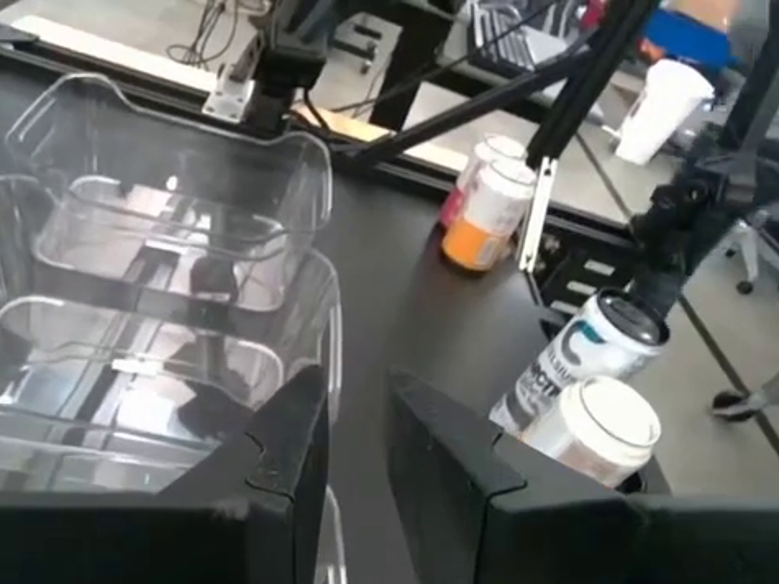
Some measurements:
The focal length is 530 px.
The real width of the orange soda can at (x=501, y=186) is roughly 6.2 centimeters.
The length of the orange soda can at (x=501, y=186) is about 13.1 centimeters.
